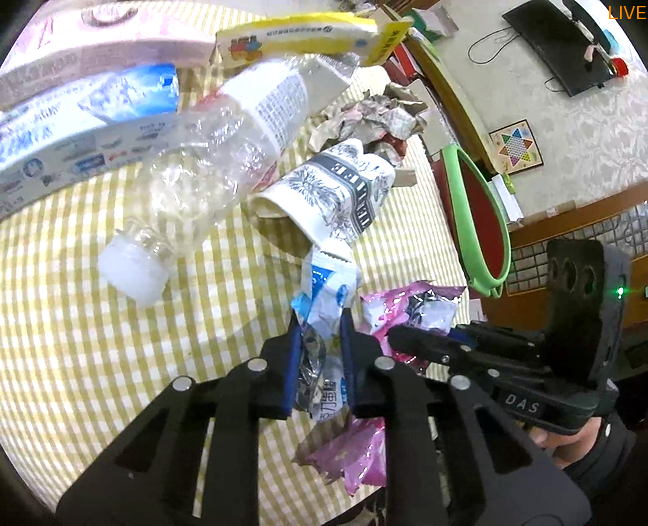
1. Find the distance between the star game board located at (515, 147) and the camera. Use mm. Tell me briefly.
About 1075 millimetres.
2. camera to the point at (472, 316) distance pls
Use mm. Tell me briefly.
About 1266 millimetres.
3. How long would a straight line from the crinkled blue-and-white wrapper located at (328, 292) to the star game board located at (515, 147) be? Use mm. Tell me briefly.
Roughly 1658 millimetres in a straight line.
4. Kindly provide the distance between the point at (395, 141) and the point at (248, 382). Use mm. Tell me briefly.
I'd say 174 millimetres.
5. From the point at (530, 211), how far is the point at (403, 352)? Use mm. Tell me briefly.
Estimated: 1568 millimetres.
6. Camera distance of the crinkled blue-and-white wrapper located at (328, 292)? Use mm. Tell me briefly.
Close to 111 millimetres.
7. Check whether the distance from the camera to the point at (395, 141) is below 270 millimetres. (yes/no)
Yes
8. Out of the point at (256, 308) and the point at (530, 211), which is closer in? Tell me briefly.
Looks like the point at (256, 308).
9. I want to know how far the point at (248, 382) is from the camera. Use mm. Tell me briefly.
Approximately 67 millimetres.
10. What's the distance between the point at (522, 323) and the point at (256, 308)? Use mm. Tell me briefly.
I'd say 1698 millimetres.
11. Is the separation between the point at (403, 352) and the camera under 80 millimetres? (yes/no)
No
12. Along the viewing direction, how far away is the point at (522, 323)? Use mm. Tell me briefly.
About 1151 millimetres from the camera.
